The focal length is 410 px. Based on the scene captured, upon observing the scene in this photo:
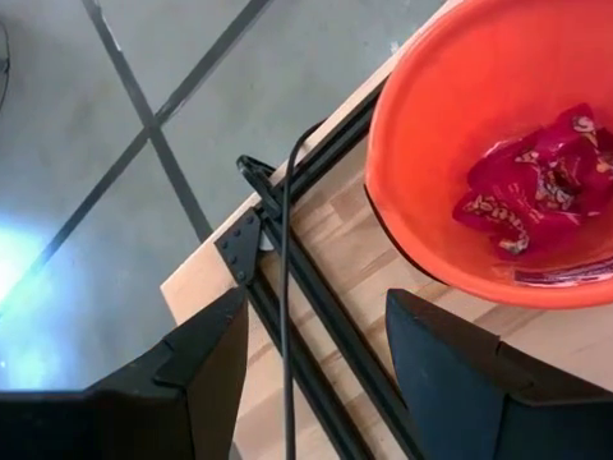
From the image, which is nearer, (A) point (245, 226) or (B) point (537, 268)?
(B) point (537, 268)

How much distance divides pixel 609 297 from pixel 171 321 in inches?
63.58

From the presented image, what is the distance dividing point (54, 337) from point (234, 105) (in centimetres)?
151.1

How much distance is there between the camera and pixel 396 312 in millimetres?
99

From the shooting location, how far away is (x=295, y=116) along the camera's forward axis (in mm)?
1423

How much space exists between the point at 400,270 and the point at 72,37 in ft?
8.069

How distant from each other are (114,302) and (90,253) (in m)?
0.299

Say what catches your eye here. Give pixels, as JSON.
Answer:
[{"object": "black cable", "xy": [285, 276]}]

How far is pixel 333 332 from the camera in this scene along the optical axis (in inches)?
14.66

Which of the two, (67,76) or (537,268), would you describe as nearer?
(537,268)

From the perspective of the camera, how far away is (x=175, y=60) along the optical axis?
5.719 feet

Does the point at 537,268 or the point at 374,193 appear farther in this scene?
the point at 537,268

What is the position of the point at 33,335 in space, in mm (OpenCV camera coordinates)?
(-1466, 566, 2112)

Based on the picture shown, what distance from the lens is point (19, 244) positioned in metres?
2.254

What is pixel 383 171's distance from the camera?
0.244 meters

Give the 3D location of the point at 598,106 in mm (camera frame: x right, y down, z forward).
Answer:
(185, -78, 274)

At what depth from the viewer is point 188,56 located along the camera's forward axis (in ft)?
5.596

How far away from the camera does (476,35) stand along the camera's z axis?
24.0 centimetres
